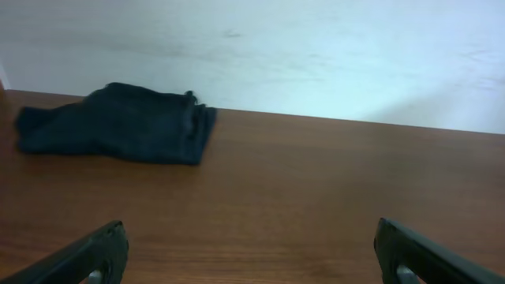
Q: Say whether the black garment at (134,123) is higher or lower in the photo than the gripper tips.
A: Higher.
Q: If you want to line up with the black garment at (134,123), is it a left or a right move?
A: left
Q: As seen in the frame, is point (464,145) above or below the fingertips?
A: Above.
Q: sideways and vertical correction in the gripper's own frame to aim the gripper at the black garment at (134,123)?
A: 205 millimetres to the left, then 91 millimetres down.
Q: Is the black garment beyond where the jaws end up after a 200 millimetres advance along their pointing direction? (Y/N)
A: Y.
